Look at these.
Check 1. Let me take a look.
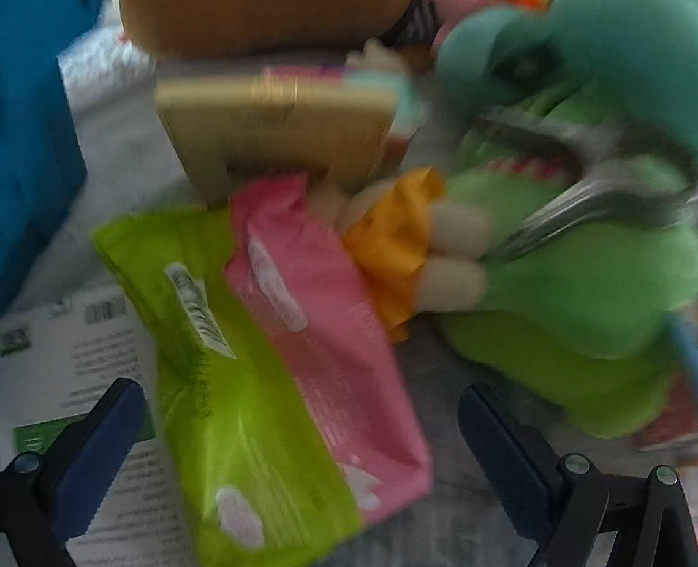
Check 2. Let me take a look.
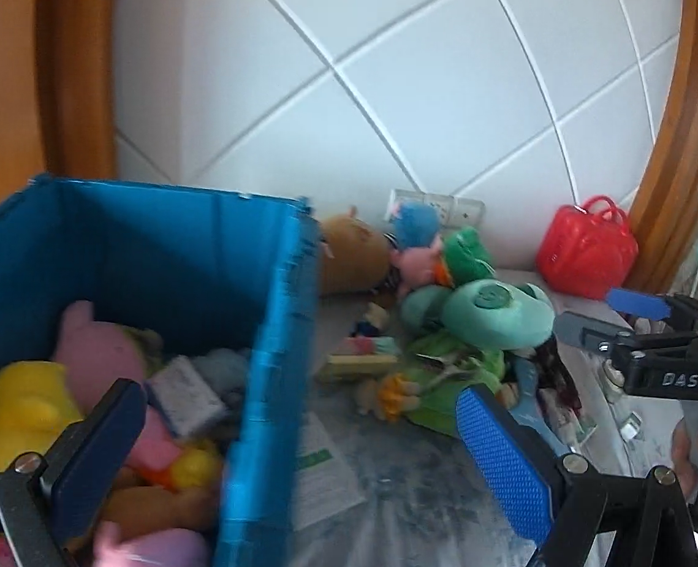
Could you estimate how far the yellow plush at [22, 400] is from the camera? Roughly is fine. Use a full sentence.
The distance between the lens and the yellow plush at [22, 400] is 242 mm.
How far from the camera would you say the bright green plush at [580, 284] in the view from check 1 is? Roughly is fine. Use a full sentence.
The bright green plush at [580, 284] in the view from check 1 is at a depth of 116 mm.
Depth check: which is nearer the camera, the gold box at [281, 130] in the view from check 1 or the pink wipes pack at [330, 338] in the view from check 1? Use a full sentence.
For the gold box at [281, 130] in the view from check 1 versus the pink wipes pack at [330, 338] in the view from check 1, closer to the camera is the pink wipes pack.
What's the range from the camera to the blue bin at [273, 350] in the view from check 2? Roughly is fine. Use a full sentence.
The scene depth at the blue bin at [273, 350] in the view from check 2 is 247 mm.
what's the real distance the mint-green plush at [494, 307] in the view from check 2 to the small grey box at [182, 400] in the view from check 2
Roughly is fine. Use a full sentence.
Taking depth into account, the mint-green plush at [494, 307] in the view from check 2 and the small grey box at [182, 400] in the view from check 2 are 433 mm apart.
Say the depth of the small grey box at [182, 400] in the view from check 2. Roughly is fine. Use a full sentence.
Relative to the camera, the small grey box at [182, 400] in the view from check 2 sits at a depth of 397 mm.
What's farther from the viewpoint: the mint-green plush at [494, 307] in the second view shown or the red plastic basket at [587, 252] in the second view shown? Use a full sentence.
When the mint-green plush at [494, 307] in the second view shown and the red plastic basket at [587, 252] in the second view shown are compared by camera distance, the farther is the red plastic basket.
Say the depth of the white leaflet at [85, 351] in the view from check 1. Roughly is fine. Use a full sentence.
The scene depth at the white leaflet at [85, 351] in the view from check 1 is 146 mm.
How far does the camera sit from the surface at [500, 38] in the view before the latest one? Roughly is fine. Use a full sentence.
The distance between the lens and the surface at [500, 38] in the view before the latest one is 186 mm.
